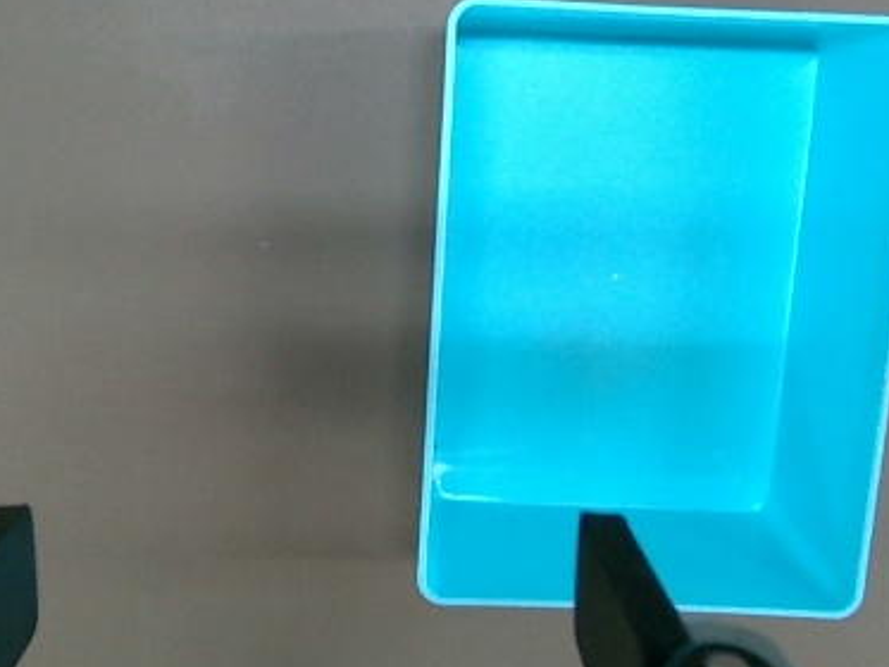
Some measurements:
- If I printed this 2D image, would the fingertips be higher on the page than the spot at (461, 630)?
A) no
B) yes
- B
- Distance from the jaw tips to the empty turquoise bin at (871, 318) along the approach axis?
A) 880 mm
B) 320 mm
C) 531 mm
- B
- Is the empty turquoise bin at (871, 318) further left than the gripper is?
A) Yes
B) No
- B
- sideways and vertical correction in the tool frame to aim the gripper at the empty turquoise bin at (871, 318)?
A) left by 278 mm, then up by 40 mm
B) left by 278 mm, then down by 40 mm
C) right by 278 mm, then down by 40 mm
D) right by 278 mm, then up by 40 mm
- C
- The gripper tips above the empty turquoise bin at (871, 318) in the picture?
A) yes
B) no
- B
